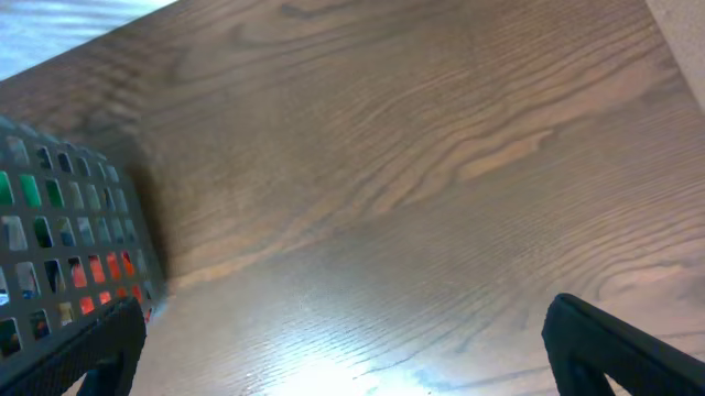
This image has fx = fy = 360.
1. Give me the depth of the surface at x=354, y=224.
42.0 centimetres from the camera.
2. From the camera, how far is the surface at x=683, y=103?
Maybe 39.3 centimetres.
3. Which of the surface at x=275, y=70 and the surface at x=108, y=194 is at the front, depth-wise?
The nearer one is the surface at x=108, y=194.
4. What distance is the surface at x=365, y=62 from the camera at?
42.9 centimetres from the camera.
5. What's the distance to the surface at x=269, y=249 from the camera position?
The surface at x=269, y=249 sits about 42.8 centimetres away.
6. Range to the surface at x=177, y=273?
Somewhere near 43.7 centimetres.
